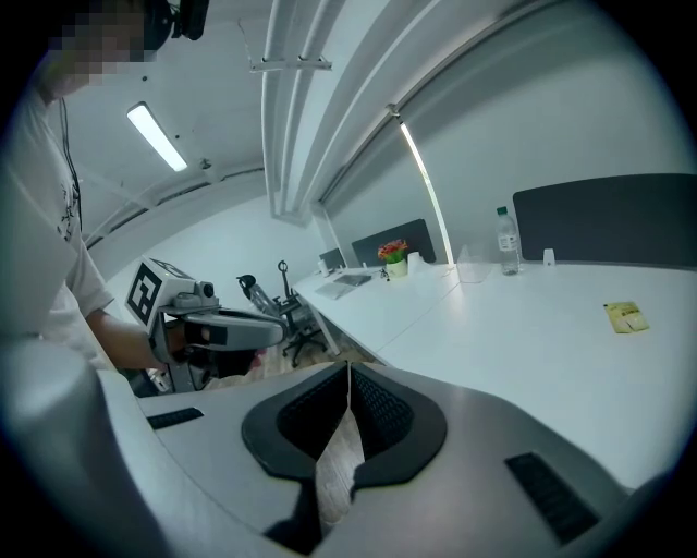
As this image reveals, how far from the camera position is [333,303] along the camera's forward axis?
88.5cm

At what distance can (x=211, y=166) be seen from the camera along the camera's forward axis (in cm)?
195.7

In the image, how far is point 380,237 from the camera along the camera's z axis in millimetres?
1061

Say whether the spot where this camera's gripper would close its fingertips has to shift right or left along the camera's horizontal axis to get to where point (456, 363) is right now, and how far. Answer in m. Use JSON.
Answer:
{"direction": "right", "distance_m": 0.210}

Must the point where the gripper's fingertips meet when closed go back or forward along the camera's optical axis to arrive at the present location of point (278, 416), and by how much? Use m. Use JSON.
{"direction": "back", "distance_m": 0.059}

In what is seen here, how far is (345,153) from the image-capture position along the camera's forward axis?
4.212 ft

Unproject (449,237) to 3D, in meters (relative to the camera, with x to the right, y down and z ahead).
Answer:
(0.648, -0.301, 0.951)

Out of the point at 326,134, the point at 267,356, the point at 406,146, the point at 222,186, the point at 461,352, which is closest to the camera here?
the point at 461,352

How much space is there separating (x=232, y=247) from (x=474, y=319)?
3422 mm

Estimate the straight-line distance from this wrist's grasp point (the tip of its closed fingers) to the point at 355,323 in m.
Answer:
0.483

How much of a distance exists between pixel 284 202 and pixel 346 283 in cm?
219.3

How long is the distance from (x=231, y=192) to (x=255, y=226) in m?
0.864

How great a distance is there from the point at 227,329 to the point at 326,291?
3.240 ft

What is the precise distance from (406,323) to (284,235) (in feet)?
10.092

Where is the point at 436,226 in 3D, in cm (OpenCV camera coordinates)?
(58.4, -38.6, 99.9)

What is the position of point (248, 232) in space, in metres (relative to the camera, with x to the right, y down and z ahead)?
(-1.860, -0.948, 2.725)

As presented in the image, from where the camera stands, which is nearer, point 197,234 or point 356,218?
point 356,218

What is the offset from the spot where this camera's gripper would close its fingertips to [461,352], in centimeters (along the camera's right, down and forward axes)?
(23.1, 8.4, 17.2)

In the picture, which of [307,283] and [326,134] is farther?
[307,283]

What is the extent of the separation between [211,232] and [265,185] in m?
1.358

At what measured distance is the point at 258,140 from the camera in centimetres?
197.8

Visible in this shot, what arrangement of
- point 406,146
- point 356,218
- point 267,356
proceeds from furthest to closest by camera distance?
point 267,356, point 356,218, point 406,146

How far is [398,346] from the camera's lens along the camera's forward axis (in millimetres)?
381

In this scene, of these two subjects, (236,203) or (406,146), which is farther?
(236,203)

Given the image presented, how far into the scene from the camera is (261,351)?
185 millimetres

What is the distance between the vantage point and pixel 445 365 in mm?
268

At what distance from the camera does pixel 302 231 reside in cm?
311.7
